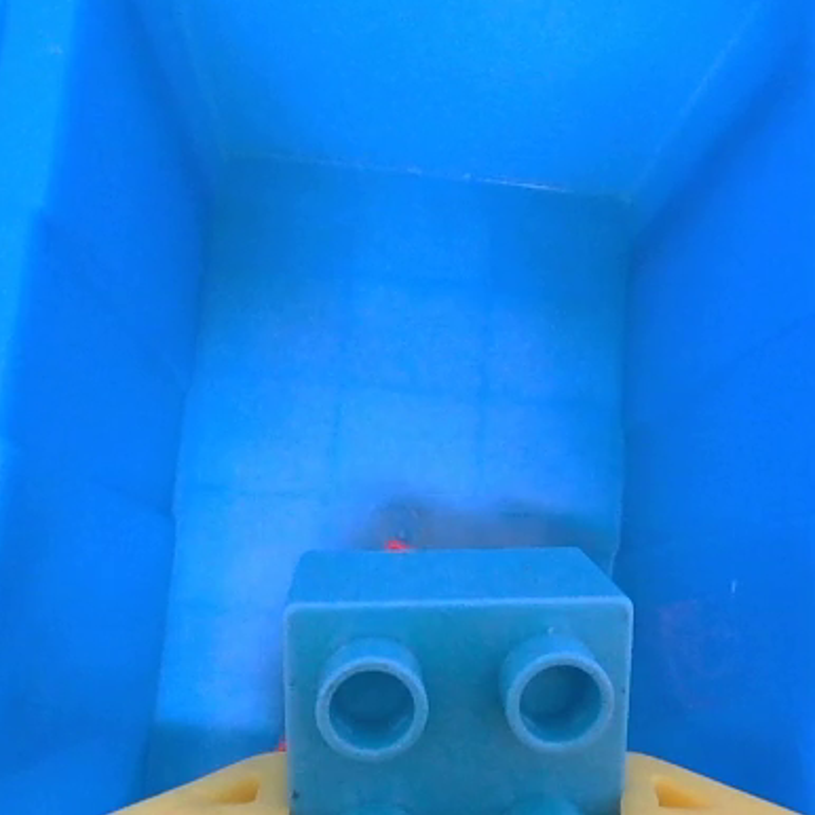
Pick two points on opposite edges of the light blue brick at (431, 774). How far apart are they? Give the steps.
Physical size ≈ 2.9 cm
Opposite edges: (290, 774), (621, 774)
Size in the image = 621 - 290 = 331 px
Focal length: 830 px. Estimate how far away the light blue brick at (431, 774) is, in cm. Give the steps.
Distance from the camera = focal length * physical size / size in the image = 830 * 2.9 / 331 = 7.3 cm
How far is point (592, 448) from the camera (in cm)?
24.5
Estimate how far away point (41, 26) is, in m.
0.134
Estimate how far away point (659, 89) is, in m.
0.202
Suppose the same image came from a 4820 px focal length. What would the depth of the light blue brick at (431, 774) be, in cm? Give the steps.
Distance from the camera = focal length * physical size / size in the image = 4820 * 2.9 / 331 = 42.2 cm
